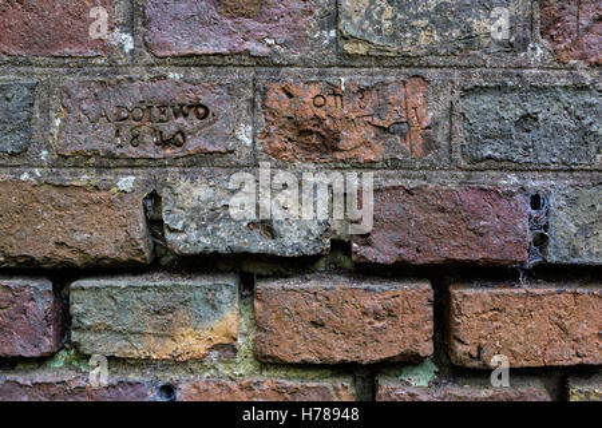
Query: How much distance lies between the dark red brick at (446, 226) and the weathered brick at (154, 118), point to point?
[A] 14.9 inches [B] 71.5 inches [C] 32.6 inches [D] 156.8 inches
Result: A
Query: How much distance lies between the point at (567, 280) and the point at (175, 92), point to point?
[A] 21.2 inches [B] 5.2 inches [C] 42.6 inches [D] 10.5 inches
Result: A
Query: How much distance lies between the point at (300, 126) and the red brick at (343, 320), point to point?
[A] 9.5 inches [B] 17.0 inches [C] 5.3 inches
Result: A
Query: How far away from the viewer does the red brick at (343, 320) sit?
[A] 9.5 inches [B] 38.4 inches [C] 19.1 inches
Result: B
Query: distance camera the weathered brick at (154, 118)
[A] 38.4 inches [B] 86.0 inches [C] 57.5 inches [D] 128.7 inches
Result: A
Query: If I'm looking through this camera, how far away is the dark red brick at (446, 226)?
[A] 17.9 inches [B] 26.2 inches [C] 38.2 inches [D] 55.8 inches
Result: C
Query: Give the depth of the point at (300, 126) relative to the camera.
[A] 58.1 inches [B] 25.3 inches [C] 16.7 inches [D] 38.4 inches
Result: D
